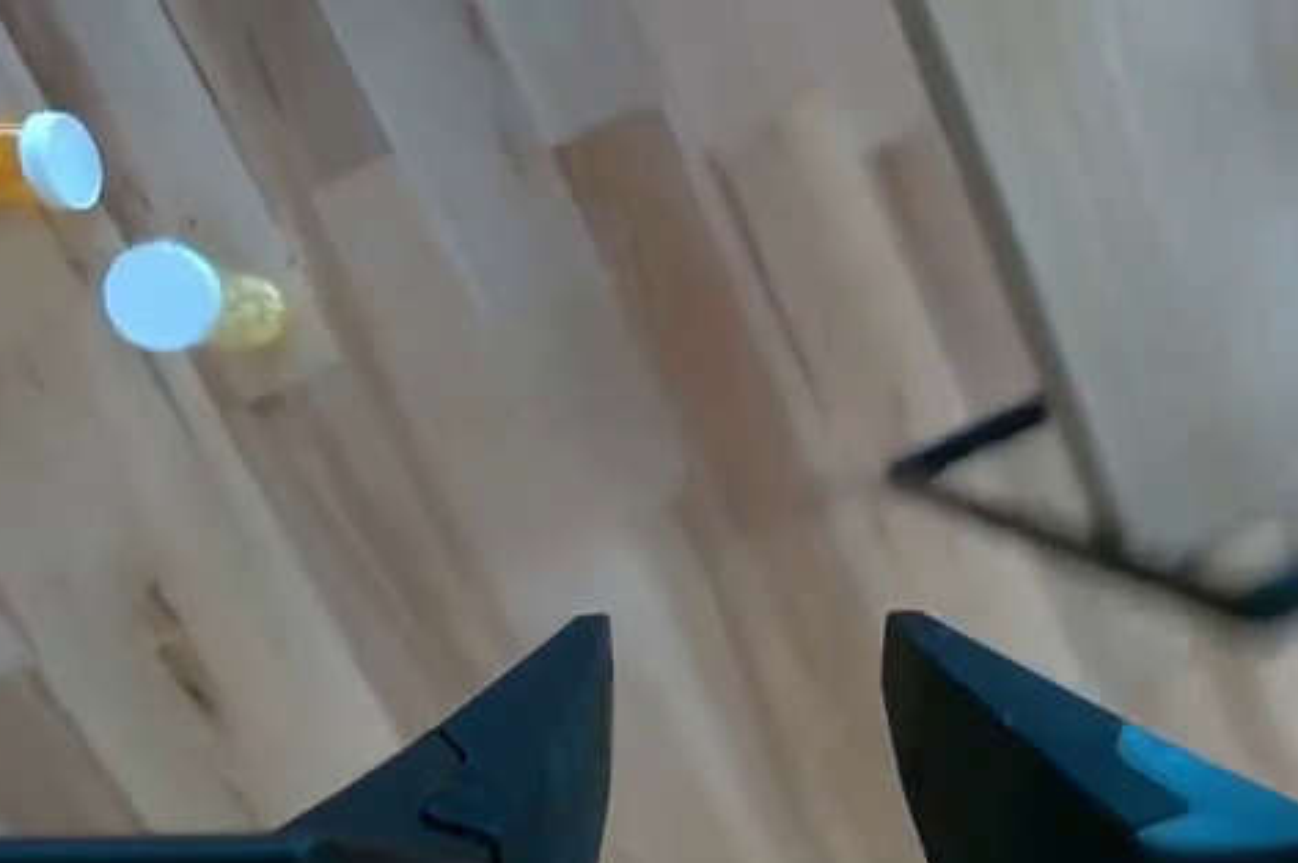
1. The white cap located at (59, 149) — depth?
Roughly 25.2 centimetres.
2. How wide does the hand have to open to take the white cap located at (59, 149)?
Roughly 2.2 centimetres.
